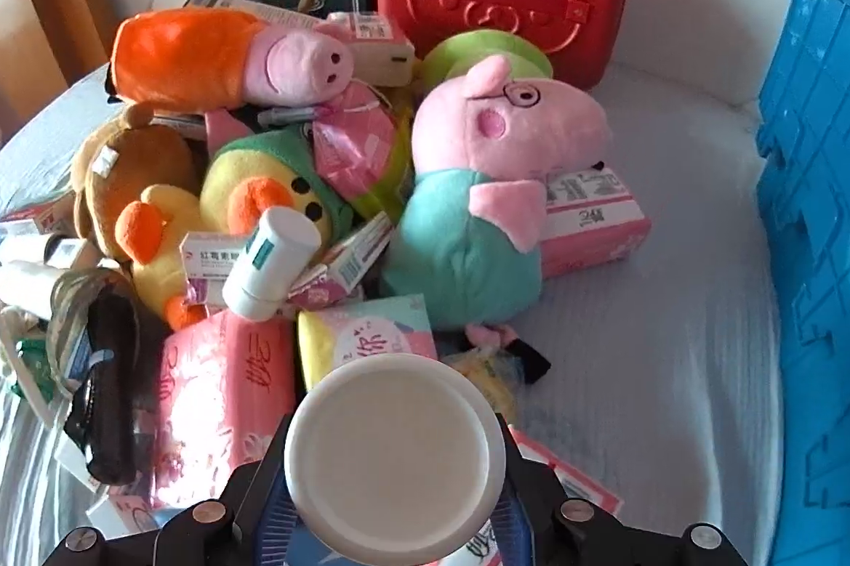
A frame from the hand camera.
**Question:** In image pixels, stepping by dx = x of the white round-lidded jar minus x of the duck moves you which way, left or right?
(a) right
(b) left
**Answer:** a

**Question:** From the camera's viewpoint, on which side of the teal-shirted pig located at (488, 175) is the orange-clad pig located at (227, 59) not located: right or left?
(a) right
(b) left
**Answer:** a

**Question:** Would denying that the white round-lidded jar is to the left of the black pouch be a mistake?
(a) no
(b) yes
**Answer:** a

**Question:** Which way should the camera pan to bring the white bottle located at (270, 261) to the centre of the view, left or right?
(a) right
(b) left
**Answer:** b

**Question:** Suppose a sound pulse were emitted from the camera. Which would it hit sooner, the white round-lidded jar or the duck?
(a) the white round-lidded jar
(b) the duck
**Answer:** a

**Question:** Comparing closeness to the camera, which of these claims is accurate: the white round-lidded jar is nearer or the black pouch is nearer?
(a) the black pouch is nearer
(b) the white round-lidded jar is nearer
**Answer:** b

